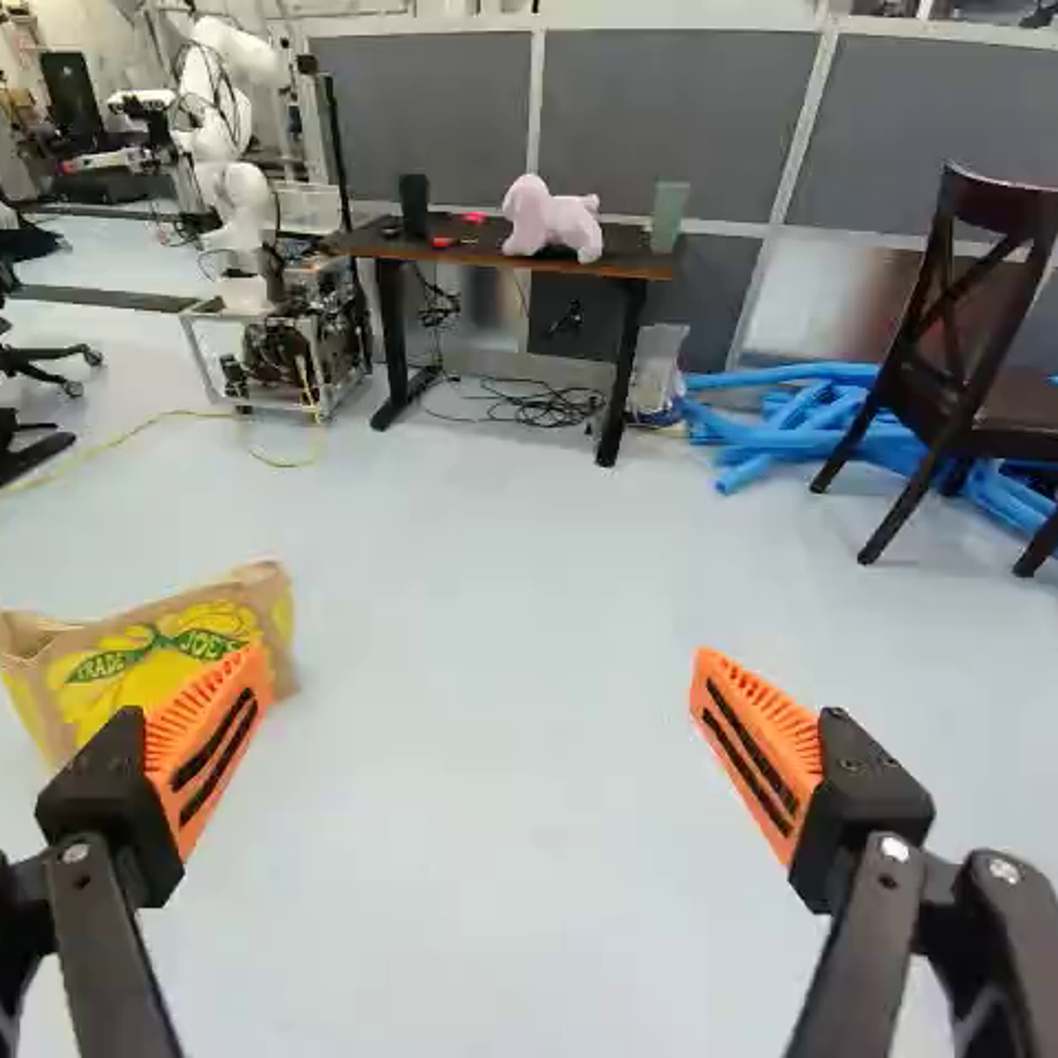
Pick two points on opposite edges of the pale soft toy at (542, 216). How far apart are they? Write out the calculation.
Real size ≈ 26.0 cm
Edges: (504, 212), (598, 223)
Size in the image = sqrt((598 - 504)^2 + (223 - 212)^2) = 95 px
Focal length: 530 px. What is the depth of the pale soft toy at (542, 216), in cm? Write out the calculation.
Distance = focal length * real size / size in the image = 530 * 26.0 / 95 = 145.1 cm
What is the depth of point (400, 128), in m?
1.91
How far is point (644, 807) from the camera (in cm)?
94.7
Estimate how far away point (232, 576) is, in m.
1.02
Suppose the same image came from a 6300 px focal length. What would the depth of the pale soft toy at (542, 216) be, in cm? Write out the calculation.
Distance = focal length * real size / size in the image = 6300 * 26.0 / 95 = 1724.2 cm
